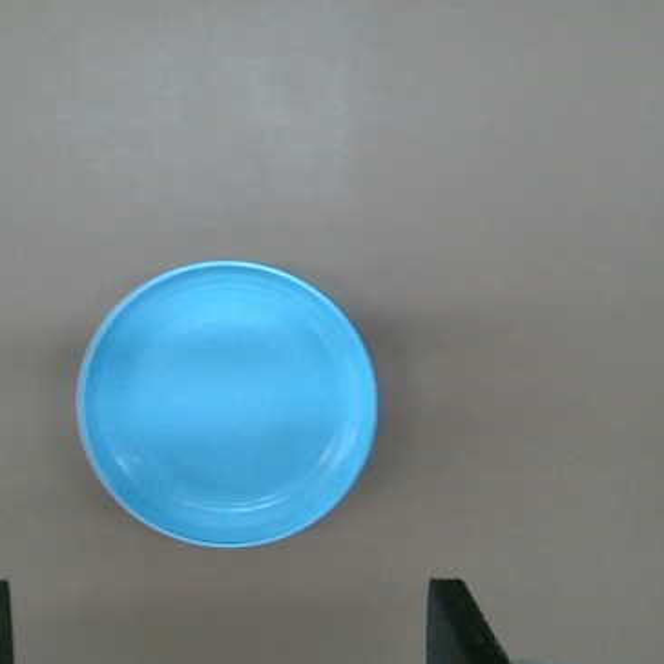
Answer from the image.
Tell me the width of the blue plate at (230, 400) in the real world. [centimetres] Roughly 20 centimetres
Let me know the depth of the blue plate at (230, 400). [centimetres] Roughly 49 centimetres
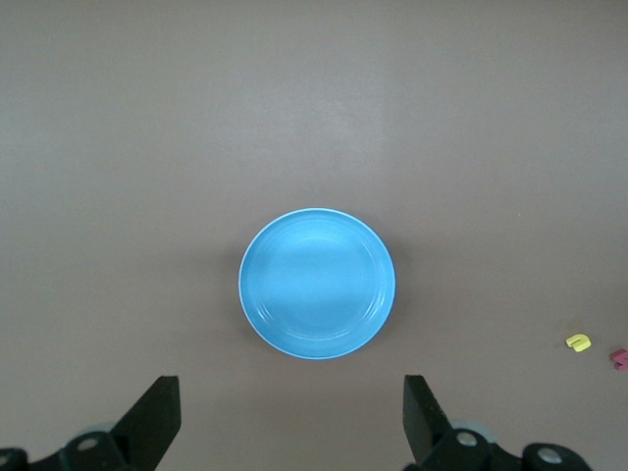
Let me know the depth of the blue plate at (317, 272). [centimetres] Roughly 50 centimetres
